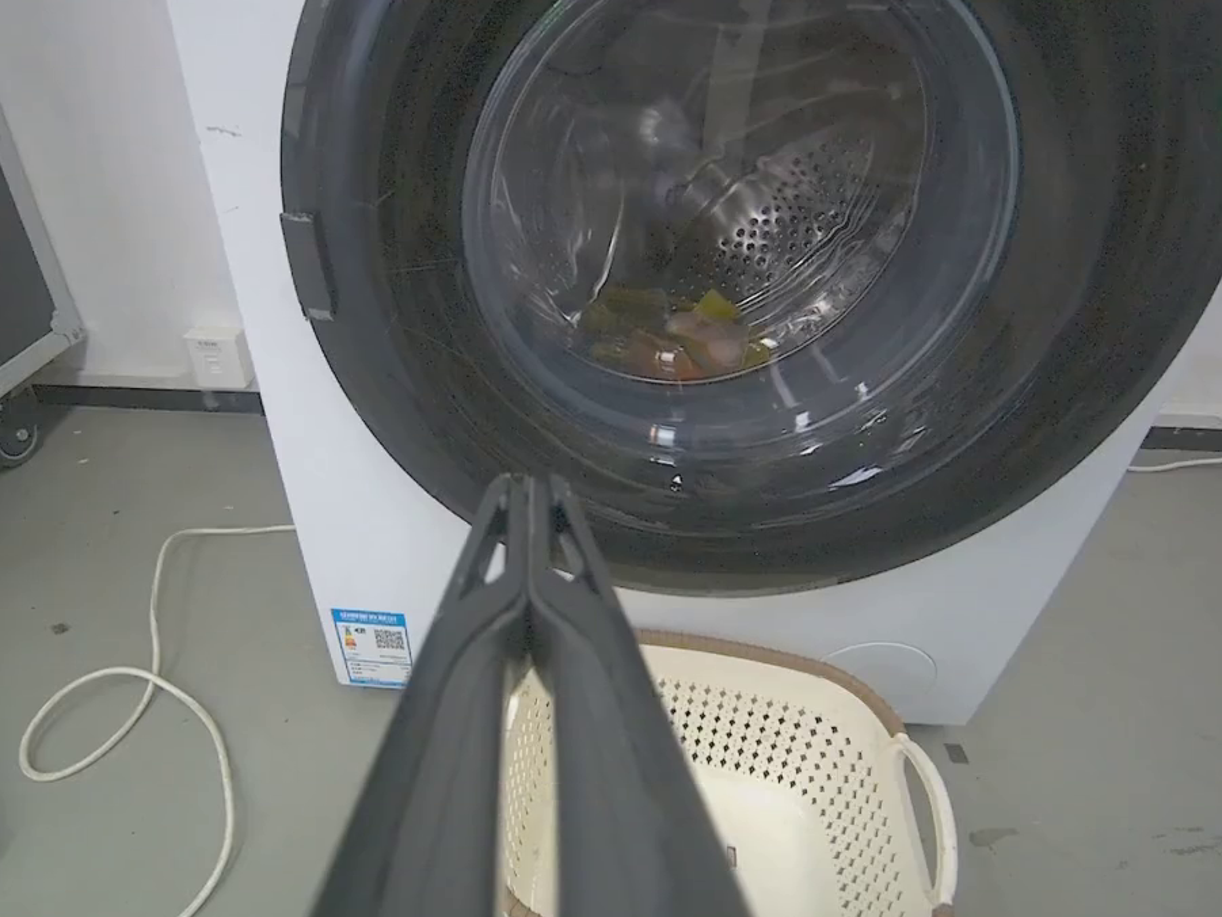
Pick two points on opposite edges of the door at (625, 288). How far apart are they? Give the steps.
Physical size ≈ 48.7 cm
Edge pixels: (299, 288), (1214, 288)
Size in the image = 1214 - 299 = 915 px
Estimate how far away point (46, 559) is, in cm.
87.9
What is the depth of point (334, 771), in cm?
62.3
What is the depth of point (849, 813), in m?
0.527
